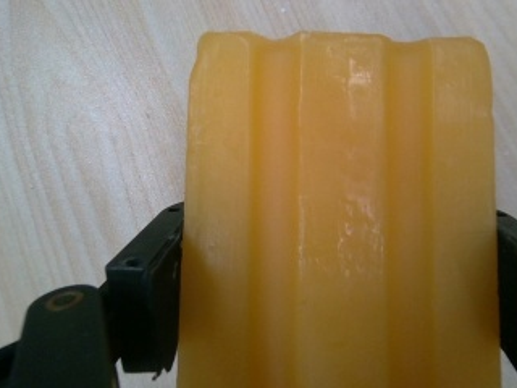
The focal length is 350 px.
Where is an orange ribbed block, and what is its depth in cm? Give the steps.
Position in the image: (340, 278)
Endpoints: (186, 210), (495, 210)
Apparent span = 495 - 186 = 309 px
Physical span ≈ 6.8 cm
Distance = focal length × physical span / apparent span = 350 × 6.8 / 309 = 7.7 cm
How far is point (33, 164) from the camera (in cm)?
12.1
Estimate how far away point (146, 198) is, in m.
0.120
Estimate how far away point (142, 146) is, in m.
0.122
